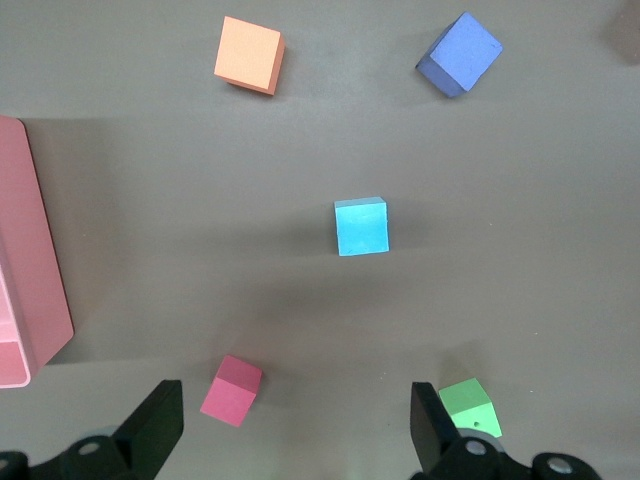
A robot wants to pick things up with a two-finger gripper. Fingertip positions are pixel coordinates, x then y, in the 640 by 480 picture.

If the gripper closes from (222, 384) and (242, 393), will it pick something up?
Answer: No

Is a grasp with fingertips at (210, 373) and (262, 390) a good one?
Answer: Yes

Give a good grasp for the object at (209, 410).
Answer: [[206, 378], [258, 399]]

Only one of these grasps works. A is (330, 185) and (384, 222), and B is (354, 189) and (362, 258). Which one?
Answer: B

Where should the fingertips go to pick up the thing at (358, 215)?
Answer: [[327, 228], [390, 220]]

